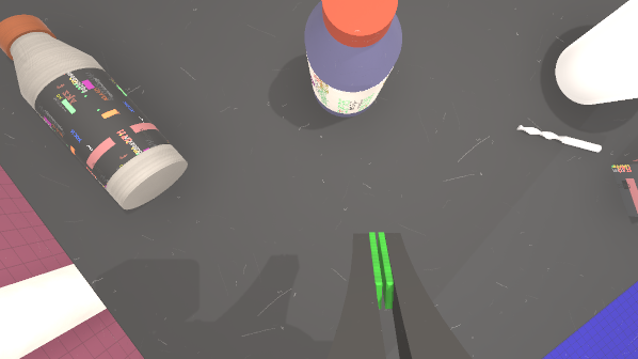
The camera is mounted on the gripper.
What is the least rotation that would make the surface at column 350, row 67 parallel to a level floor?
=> 66 degrees
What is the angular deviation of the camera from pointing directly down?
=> 2 degrees
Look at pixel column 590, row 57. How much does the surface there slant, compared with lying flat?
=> 84 degrees
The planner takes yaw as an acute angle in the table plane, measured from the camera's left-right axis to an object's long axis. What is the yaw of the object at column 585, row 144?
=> 15 degrees
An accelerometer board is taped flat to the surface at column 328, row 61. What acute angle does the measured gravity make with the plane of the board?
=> 24 degrees
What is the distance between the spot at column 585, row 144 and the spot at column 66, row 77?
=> 35 cm
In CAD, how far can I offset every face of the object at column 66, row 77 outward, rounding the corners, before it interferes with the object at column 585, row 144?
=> 24 cm
